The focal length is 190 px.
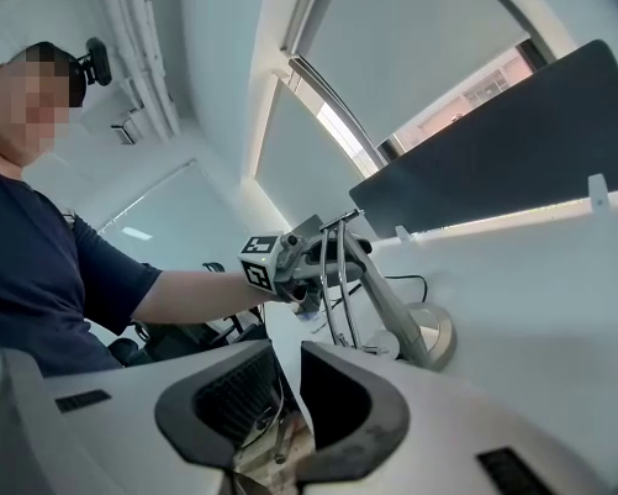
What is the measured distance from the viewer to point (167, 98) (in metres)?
1.238

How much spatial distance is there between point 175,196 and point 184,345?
158.7cm

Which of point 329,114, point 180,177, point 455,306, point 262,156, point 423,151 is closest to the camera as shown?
point 455,306

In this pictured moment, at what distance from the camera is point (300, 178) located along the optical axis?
4.394 ft

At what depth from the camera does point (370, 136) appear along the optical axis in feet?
2.448

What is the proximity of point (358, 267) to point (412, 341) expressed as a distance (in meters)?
0.136

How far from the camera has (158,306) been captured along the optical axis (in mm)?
254

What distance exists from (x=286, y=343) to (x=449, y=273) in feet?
1.592

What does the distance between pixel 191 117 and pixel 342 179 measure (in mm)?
2227

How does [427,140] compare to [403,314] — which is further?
[427,140]

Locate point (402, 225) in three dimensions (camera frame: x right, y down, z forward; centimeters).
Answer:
(33.0, -7.9, 62.6)

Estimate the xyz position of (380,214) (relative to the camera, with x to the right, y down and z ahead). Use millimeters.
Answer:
(268, -125, 679)

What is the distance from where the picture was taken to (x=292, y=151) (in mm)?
1184

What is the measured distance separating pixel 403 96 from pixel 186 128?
2.425m

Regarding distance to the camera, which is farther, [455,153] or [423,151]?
[423,151]

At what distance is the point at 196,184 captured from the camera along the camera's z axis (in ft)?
6.079

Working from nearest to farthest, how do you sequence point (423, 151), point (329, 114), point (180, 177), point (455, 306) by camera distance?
point (455, 306), point (423, 151), point (329, 114), point (180, 177)

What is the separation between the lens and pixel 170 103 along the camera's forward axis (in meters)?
1.359

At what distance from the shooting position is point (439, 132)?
347 mm

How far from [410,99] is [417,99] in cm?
2.8

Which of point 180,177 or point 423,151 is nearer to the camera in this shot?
point 423,151

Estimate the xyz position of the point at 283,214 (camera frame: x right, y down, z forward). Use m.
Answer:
(-0.286, -0.374, 2.053)

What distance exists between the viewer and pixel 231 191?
1.976 m
